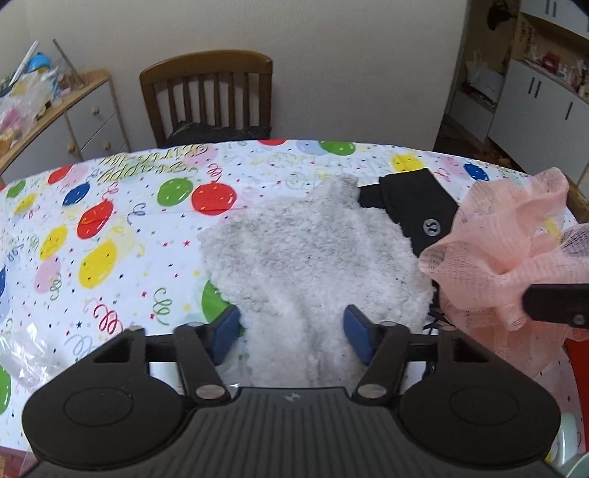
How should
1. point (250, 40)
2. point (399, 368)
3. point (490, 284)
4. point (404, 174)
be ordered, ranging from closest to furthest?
point (399, 368) → point (490, 284) → point (404, 174) → point (250, 40)

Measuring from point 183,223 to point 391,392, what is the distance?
203 millimetres

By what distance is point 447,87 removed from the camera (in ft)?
2.78

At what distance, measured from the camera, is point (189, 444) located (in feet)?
0.13

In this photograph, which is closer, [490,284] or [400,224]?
[490,284]

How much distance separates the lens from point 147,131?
2.850ft

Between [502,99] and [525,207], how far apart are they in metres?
2.45

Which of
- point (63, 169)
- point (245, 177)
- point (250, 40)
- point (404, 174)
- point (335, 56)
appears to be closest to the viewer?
point (404, 174)

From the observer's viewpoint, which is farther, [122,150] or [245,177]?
[122,150]

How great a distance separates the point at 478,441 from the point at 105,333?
0.20 meters

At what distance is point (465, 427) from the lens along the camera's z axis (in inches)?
1.50

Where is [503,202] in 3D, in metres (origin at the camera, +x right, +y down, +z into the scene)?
(0.119, -0.025, 0.121)

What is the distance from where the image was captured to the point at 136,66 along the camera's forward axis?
670 mm

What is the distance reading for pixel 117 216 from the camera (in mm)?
221

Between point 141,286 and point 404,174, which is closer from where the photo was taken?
point 141,286

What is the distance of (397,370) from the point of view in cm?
6.9

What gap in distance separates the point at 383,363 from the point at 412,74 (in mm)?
1084

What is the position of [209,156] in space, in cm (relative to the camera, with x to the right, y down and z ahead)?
(-9.2, -9.9, 28.5)

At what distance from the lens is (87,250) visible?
195mm

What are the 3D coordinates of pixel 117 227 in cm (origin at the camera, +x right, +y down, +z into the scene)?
(-15.7, -1.7, 21.2)

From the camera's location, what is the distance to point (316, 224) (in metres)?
0.18

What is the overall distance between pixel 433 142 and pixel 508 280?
46.55 inches

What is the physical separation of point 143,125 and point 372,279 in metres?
1.02
